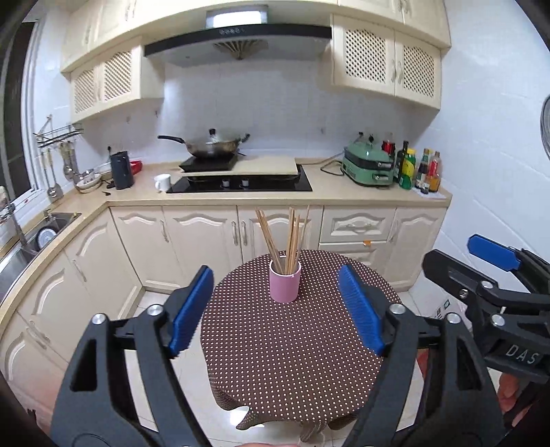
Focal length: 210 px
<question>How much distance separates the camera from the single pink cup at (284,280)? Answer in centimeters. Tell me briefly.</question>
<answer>The z-distance from the camera to the single pink cup at (284,280) is 48.7 centimetres.</answer>
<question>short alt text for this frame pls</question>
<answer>Gripper over a table in a kitchen</answer>
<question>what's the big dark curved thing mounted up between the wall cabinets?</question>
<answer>It's a range hood.</answer>
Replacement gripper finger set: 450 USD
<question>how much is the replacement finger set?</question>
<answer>450 USD</answer>
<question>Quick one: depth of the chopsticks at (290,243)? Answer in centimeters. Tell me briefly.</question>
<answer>In this image, the depth of the chopsticks at (290,243) is roughly 54.3 centimetres.</answer>
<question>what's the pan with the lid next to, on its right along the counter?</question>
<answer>A pale board</answer>
